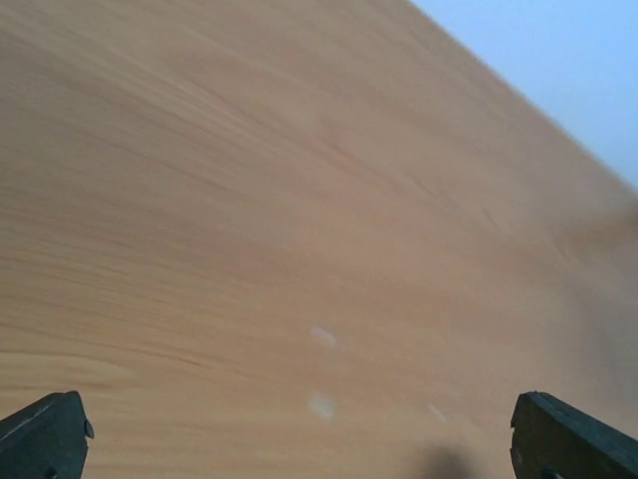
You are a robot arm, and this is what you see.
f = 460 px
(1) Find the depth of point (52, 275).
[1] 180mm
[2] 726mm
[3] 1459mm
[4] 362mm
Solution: 1
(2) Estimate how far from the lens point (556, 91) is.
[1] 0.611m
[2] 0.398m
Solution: 1
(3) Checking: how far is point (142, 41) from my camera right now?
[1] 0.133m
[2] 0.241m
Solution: 2
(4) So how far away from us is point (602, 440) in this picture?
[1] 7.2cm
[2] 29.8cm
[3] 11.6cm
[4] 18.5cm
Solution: 1
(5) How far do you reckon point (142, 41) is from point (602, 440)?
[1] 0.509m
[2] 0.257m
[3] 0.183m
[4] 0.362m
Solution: 2
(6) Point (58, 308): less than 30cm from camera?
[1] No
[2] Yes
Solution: 2
